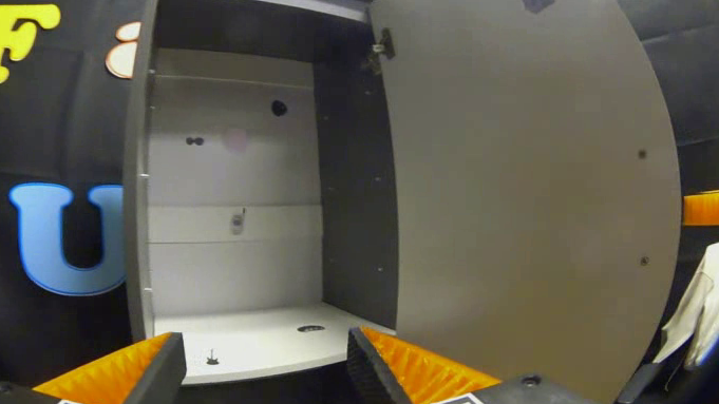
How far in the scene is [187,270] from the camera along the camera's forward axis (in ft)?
1.820

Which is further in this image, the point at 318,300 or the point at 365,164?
the point at 318,300

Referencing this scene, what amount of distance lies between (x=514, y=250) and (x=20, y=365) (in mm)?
1040

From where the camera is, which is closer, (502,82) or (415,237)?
(502,82)

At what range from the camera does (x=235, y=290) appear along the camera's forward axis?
23.95 inches

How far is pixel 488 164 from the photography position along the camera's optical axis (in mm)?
355

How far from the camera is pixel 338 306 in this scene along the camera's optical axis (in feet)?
2.155

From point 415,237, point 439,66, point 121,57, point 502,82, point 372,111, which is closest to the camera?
point 502,82

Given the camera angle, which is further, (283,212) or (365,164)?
(283,212)

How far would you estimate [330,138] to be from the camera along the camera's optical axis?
26.76 inches

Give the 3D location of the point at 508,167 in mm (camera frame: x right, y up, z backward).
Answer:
(160, 37, -332)

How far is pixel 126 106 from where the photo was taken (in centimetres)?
64.8

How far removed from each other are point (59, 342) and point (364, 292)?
72.6 centimetres

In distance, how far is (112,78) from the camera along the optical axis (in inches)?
24.37

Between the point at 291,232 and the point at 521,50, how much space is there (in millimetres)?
558

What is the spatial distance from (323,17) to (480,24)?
28.1 cm

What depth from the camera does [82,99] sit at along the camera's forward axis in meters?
0.571

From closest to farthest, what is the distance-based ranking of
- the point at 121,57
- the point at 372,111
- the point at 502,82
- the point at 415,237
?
the point at 502,82 < the point at 415,237 < the point at 372,111 < the point at 121,57

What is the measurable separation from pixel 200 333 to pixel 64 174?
0.524m

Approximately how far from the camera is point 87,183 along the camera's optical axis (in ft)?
1.909

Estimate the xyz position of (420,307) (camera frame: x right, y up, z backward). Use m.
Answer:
(0.092, -0.163, -0.445)

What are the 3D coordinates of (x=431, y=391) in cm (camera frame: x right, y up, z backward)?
(3.0, -7.3, -9.8)

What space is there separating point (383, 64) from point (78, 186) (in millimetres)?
709
